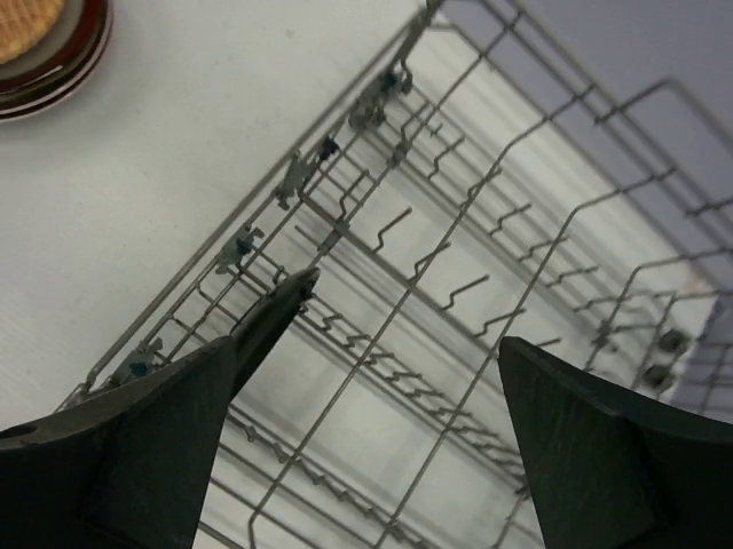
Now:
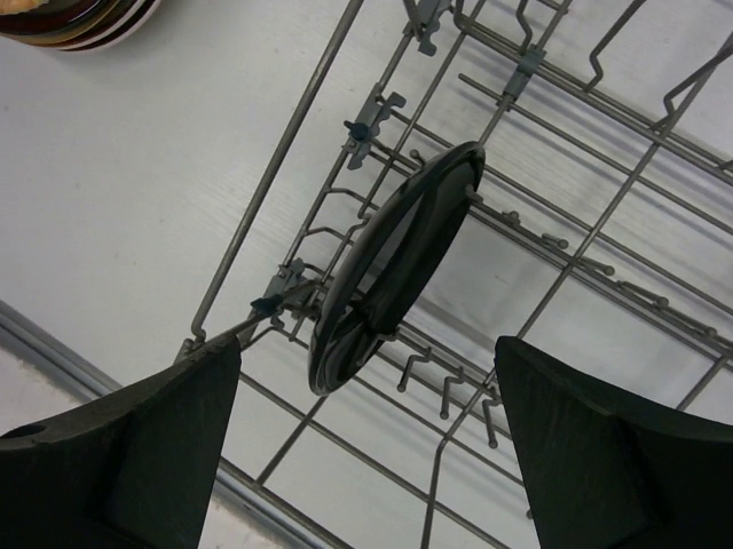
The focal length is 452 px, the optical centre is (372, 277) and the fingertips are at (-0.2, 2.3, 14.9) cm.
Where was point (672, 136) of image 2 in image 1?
[416, 288]
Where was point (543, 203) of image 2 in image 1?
[342, 320]
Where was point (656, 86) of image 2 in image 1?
[406, 259]
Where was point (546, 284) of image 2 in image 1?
[339, 380]
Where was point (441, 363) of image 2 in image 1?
[260, 439]
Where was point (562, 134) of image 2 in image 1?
[357, 276]
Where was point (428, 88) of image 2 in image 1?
[273, 231]
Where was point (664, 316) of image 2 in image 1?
[415, 402]
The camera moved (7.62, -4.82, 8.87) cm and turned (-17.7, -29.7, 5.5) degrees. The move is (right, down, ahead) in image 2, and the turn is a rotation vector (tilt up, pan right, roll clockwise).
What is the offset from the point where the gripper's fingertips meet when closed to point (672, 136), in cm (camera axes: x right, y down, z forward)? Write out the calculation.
Same point in image 1: (416, 288)
Lens distortion: small, but the parallax is too slight for a reliable depth
Depth ≈ 27.4 cm
Right of the camera ≈ 18.5 cm
Down from the camera ≈ -8.7 cm
Offset = (right, down, depth) - fingertips = (18.5, -8.7, 27.4) - (-0.2, 2.3, 14.9) = (18.7, -11.0, 12.5) cm
Between the fingers? no
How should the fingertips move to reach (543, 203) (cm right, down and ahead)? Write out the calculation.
Same point in image 1: (342, 320)
Lens distortion: small
With the camera's turn undone = (342, 320) rotated by (17.7, 29.7, -5.5) degrees = (593, 163)
Parallax in x = 593 - 543 = 50 px
Pixels from centre = 593 - 372 = 221 px
Depth = (focal length · move right - pixels from centre · move ahead) / parallax = (452 · 7.62 - 221 · 8.87) / 50 = (3444.24 - 1960.27) / 50 = 1483.97 / 50 = 29.7 cm
Right of the camera = (x - centre x) · depth / focal length = (543 - 372) · 29.7 / 452 = 11.2 cm
Down from the camera = (y - centre y) · depth / focal length = (203 - 277) · 29.7 / 452 = -4.9 cm
Offset = (right, down, depth) - fingertips = (11.2, -4.9, 29.7) - (-0.2, 2.3, 14.9) = (11.4, -7.2, 14.8) cm
Between the fingers? no
